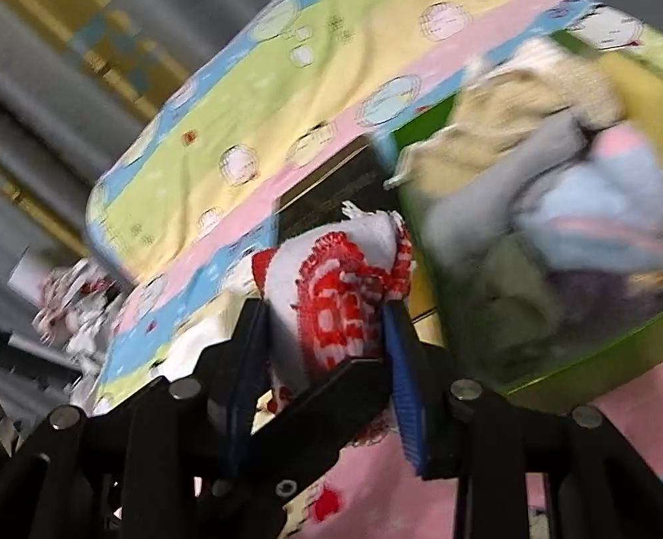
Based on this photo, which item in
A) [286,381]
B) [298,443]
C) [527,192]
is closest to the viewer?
[298,443]

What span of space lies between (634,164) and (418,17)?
1.757 feet

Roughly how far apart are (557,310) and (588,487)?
147mm

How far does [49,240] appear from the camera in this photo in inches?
50.30

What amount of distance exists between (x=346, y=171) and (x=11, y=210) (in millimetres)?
1469

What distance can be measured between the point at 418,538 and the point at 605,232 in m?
0.210

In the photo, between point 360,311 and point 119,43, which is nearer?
point 360,311

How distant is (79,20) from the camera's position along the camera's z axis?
82.2 centimetres

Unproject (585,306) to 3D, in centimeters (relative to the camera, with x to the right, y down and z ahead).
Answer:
(13.8, 2.5, 19.4)

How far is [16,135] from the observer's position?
3.302 ft

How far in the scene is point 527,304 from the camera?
0.634 feet

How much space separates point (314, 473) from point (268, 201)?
1.852 feet

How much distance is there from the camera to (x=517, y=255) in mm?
203

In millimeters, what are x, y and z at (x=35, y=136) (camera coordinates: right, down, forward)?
(-1003, -408, 1065)

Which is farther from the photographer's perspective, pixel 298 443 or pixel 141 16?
pixel 141 16

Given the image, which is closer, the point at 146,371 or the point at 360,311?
the point at 360,311

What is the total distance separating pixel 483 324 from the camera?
8.38 inches

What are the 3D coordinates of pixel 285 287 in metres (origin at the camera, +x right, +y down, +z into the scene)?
(-0.013, 0.005, 0.116)

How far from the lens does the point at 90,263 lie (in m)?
0.910

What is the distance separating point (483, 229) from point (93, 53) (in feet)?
3.747

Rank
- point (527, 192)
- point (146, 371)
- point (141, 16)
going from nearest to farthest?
1. point (527, 192)
2. point (146, 371)
3. point (141, 16)

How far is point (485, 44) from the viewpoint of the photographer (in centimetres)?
46.5

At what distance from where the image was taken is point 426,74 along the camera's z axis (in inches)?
20.28
